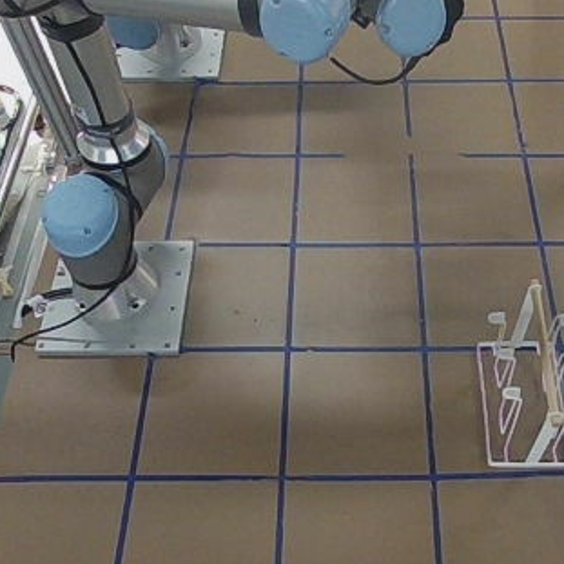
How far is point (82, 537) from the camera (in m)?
1.018
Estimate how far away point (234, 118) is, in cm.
148.8
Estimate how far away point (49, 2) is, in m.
0.691
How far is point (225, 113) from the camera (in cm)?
149.7
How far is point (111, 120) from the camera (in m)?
1.006
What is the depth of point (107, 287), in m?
1.116
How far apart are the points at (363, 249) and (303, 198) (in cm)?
17.9
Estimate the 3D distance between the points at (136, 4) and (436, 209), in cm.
78.4
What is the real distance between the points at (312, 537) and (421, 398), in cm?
29.8
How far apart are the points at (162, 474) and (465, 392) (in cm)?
51.8
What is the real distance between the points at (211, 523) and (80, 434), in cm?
27.5
